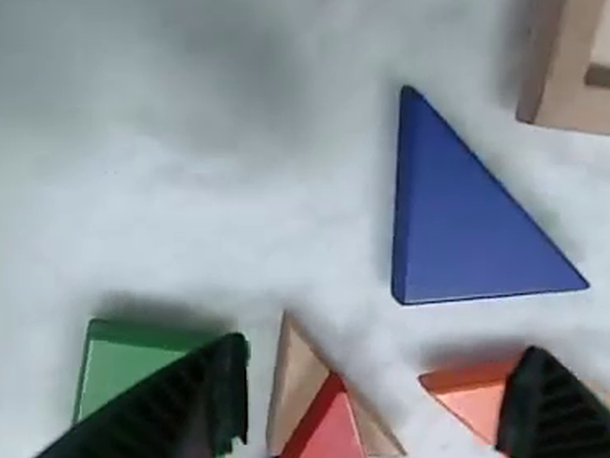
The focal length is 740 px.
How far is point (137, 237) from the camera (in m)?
0.166
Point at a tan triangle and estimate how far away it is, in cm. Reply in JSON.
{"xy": [302, 370], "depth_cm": 18.6}
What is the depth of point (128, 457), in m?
0.096
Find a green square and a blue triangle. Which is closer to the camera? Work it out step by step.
Green square: pixel (124, 351), depth ≈ 16.6 cm
Blue triangle: pixel (468, 243), depth ≈ 18.7 cm
Comparison: 16.6 < 18.7
Closer: green square
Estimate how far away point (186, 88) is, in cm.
15.8
